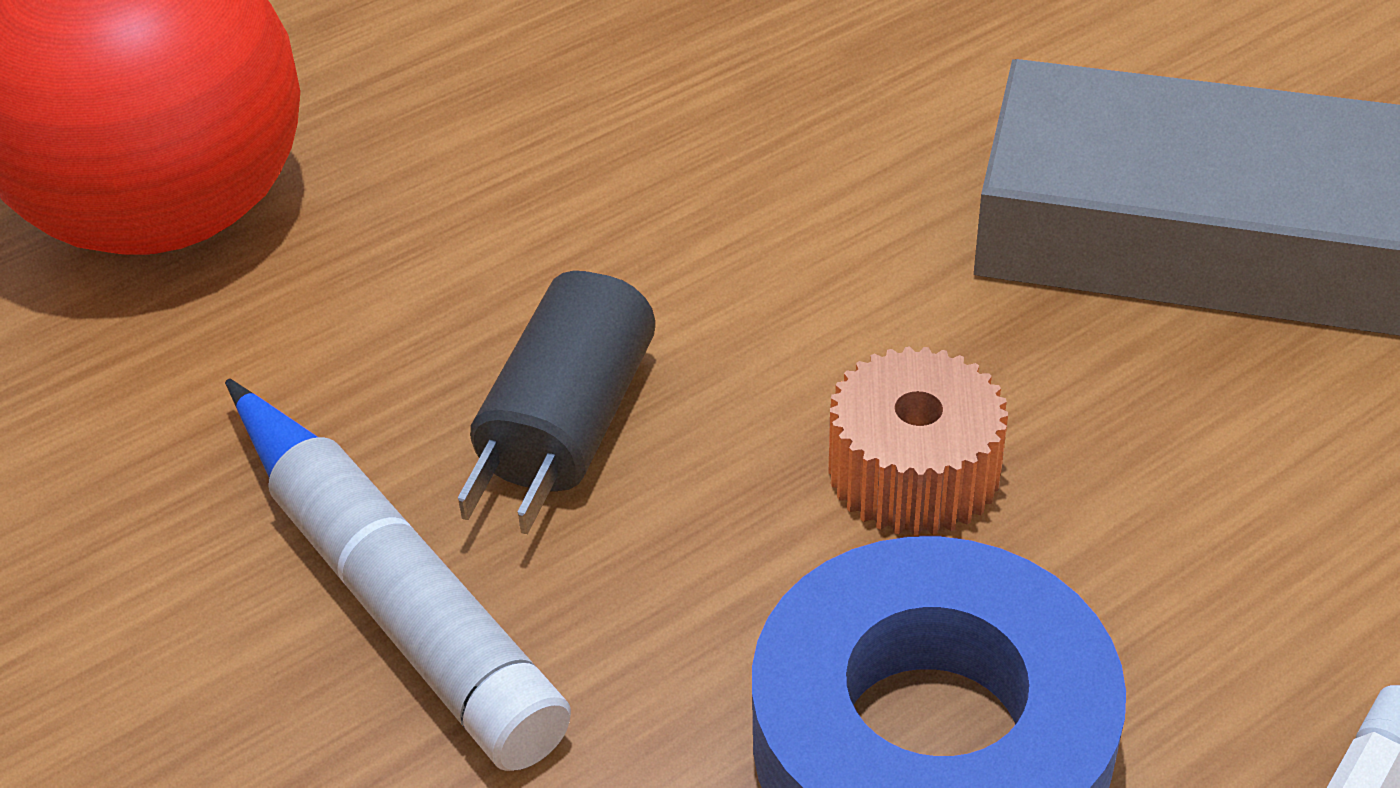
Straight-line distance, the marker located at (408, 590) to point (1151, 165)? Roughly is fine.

19 centimetres

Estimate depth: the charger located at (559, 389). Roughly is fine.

38 centimetres

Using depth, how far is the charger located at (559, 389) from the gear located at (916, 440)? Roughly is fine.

7 centimetres

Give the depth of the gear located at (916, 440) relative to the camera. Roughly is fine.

37 centimetres

